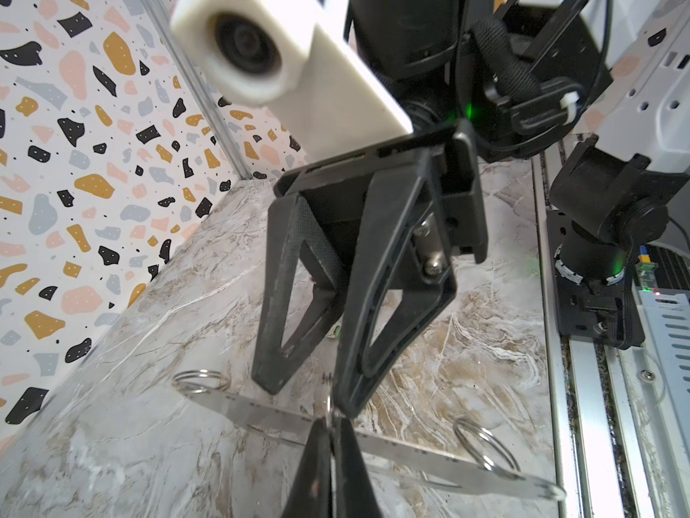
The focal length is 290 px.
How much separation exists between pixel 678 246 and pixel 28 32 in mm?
975

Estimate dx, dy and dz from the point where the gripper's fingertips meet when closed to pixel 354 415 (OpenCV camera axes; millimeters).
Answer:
(6, -3, 7)

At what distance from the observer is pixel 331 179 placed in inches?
5.28

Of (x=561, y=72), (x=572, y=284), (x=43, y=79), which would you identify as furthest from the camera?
(x=43, y=79)

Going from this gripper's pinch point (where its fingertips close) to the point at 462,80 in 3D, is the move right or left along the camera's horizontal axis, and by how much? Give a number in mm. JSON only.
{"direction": "right", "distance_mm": 68}

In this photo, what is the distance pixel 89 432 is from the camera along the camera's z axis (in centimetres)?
40.0

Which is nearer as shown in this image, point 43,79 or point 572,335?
point 572,335

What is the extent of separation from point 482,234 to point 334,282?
2.97 inches

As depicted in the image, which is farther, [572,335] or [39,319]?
[39,319]

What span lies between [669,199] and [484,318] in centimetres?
19.6

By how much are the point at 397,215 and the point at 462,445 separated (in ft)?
0.914

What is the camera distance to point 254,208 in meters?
0.700

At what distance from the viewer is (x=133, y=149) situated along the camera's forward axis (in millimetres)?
605

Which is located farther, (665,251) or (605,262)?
(665,251)

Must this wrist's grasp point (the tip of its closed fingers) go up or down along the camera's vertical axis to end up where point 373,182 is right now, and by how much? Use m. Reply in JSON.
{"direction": "up", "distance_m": 0.082}

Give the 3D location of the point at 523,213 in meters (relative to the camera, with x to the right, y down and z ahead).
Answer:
(0.284, -0.068, 0.476)

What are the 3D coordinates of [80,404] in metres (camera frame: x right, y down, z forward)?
(-0.417, 0.214, 0.437)

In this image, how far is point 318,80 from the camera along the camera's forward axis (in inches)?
3.91

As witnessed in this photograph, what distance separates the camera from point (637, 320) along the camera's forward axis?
0.319 meters

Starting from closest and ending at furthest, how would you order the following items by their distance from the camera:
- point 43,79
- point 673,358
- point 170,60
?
point 673,358 < point 43,79 < point 170,60

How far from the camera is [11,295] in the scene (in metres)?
0.450

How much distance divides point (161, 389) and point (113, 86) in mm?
550

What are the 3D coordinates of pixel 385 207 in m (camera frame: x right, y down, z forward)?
(0.015, -0.018, 0.112)

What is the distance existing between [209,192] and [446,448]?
763mm

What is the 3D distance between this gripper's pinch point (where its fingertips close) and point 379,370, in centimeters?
2.9

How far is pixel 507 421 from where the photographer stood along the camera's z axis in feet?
0.961

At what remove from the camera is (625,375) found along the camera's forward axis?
0.968 feet
